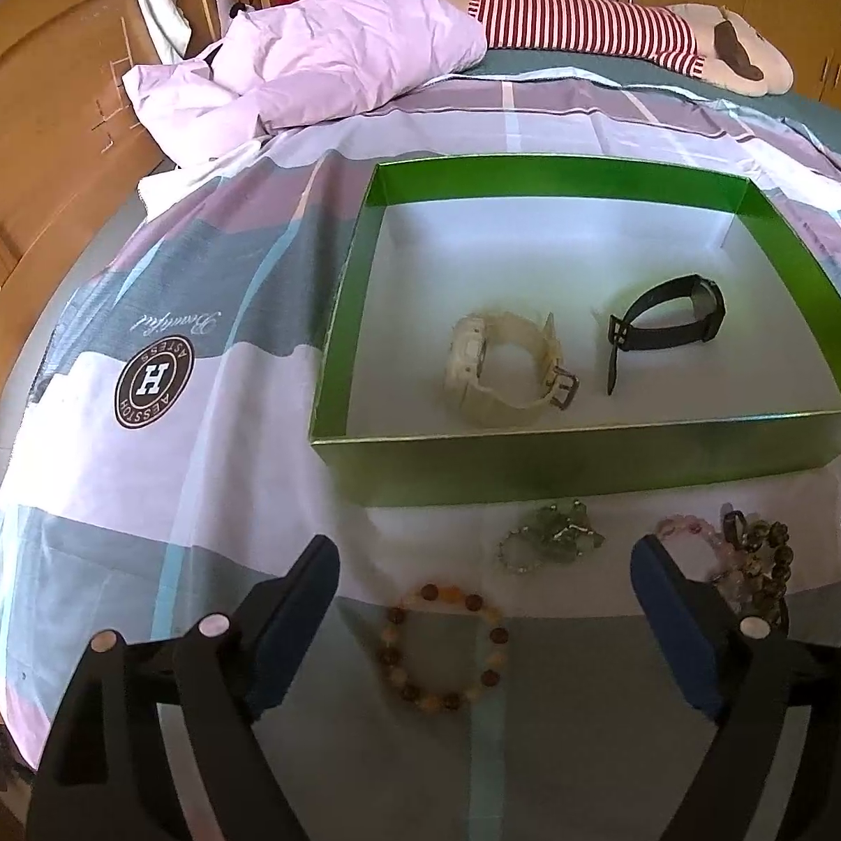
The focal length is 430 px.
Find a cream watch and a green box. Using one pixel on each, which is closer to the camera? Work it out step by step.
Cream watch: at (473, 332), depth ≈ 20.0 cm
Green box: at (457, 467), depth ≈ 16.2 cm
Compare the depths: 16.2 < 20.0
Answer: green box
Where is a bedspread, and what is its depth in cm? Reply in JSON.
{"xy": [143, 530], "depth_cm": 19.3}
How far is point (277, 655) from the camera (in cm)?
7.0
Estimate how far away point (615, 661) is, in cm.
16.4
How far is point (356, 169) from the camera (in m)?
0.36
